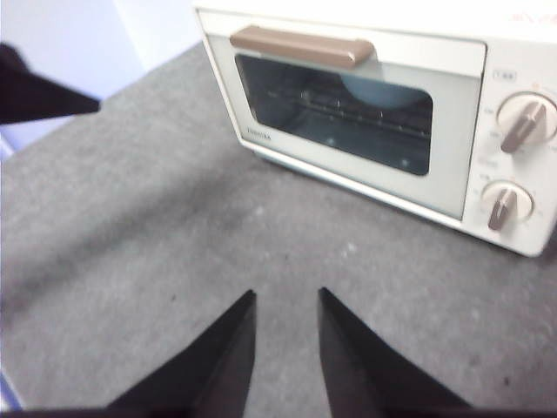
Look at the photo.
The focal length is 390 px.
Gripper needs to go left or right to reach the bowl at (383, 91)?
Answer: Hmm, right.
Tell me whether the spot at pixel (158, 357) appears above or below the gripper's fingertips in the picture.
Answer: In the picture, the spot at pixel (158, 357) is below the gripper's fingertips.
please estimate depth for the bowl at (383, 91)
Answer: 322 mm, roughly.
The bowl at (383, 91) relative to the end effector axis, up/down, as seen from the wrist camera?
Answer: Target offset 44 mm up.
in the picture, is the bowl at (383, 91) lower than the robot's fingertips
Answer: No.
